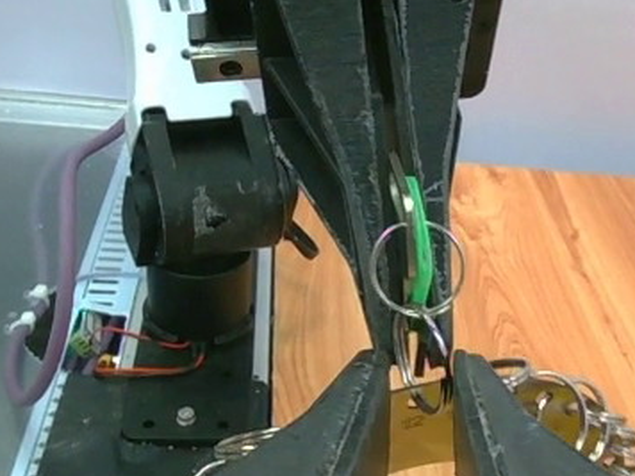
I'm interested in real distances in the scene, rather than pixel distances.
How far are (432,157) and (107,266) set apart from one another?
43.8 cm

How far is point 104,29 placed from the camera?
2.334ft

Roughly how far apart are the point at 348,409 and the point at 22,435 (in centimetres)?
37.2

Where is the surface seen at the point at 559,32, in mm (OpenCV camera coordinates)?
(230, -195, 710)

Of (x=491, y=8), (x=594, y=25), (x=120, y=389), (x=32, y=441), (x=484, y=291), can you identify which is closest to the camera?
(x=491, y=8)

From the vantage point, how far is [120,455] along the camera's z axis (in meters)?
0.424

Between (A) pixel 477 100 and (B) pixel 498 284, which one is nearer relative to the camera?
(B) pixel 498 284

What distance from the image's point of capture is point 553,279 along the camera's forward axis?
59.4cm

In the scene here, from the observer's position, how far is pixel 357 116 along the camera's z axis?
0.154 m

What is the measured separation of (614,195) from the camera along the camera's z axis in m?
0.715

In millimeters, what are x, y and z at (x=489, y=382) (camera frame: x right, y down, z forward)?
(28, 23, 118)

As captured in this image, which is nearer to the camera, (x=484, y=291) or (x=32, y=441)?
(x=32, y=441)

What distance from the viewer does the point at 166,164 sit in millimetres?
404

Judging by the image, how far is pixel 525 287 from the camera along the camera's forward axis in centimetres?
58.2

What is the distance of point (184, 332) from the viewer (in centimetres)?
48.0

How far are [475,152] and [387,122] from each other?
0.645m

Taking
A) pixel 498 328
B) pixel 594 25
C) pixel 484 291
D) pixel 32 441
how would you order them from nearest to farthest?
pixel 32 441 → pixel 498 328 → pixel 484 291 → pixel 594 25

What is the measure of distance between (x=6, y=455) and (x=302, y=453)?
37.7cm

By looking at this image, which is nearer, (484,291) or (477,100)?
(484,291)

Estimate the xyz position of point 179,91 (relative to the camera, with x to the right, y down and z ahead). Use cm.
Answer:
(-7.0, -7.6, 42.0)

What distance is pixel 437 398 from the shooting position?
5.89 inches

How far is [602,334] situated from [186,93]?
0.337 meters

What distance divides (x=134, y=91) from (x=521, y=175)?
426 millimetres
